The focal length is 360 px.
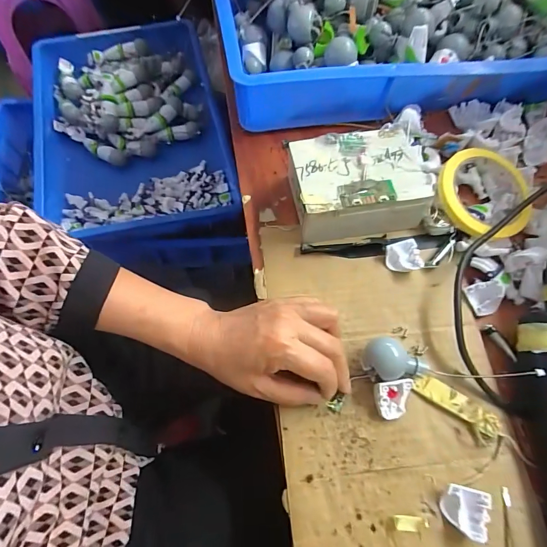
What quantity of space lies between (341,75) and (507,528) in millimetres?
419

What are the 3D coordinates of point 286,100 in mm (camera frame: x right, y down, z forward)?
(15, -188, 395)

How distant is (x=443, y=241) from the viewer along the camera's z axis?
1.220ft

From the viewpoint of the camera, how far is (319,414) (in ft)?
1.015

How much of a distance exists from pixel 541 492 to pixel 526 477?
15mm

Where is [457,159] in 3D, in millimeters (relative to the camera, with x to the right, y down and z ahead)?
(189, -117, 373)

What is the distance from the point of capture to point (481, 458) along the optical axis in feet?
0.956

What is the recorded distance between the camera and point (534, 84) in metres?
0.410

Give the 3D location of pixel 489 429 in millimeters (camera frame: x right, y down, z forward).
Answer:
(175, 126, 294)

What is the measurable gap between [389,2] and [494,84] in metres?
0.154

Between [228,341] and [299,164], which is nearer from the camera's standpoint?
[228,341]

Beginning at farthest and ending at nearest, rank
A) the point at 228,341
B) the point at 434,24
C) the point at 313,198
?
the point at 434,24, the point at 313,198, the point at 228,341

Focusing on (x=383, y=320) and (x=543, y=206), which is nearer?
(x=383, y=320)

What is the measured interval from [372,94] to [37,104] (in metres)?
0.802

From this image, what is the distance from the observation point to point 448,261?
0.358m

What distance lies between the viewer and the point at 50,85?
84.7 cm

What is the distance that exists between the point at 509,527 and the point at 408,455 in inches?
3.31

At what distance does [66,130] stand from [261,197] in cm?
64.2

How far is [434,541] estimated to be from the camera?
0.270 meters

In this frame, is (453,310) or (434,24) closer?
(453,310)

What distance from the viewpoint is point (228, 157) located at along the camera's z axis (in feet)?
2.638

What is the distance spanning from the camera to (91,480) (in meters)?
0.290

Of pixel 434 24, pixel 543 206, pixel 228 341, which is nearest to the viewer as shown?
pixel 228 341
